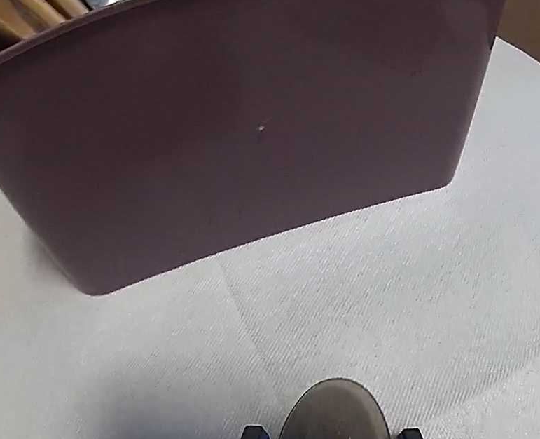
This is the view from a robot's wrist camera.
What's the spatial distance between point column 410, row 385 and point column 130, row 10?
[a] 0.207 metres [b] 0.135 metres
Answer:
b
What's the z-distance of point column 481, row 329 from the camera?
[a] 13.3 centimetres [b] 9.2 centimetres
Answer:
a
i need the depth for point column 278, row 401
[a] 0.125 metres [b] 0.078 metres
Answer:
a
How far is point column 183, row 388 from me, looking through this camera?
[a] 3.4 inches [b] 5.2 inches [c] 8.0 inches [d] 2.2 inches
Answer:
b
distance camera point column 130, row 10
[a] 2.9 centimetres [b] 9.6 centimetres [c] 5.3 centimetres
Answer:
b
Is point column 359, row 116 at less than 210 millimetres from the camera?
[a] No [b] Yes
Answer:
b
